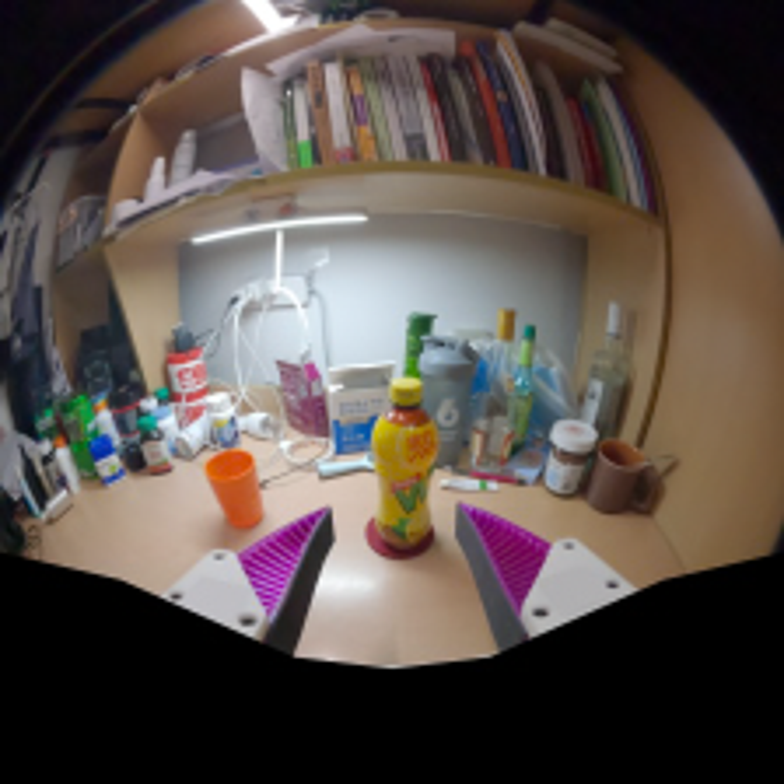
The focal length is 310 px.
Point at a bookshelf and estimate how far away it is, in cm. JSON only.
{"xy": [421, 176], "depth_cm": 31.0}
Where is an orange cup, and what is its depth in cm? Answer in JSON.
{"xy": [239, 488], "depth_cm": 33.9}
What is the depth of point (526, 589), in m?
0.07
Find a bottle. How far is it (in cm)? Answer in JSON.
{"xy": [407, 470], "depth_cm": 29.2}
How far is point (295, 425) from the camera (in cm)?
64.4
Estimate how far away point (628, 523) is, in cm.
34.0
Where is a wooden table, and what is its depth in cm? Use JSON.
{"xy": [159, 551], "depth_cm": 27.9}
